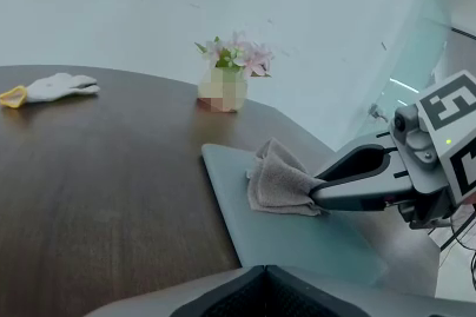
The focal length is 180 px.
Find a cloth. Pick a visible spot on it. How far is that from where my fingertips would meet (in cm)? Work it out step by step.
Where the fingertips would meet: pixel (275, 263), depth ≈ 11.0 cm
Cloth: pixel (281, 182), depth ≈ 17.4 cm
Forward = object depth - fingertip depth = 17.4 - 11.0 = 6.4 cm
Right of the fingertips ≈ 0.9 cm
Down from the fingertips ≈ -5.3 cm
Total distance = sqrt(forward^2 + right^2 + down^2) = sqrt(6.4^2 + 0.9^2 + (-5.3)^2) = 8.4 cm
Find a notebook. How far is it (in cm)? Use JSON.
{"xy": [292, 236], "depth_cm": 15.8}
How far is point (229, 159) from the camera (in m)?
0.215
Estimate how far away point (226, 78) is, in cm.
39.6
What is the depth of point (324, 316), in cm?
6.2
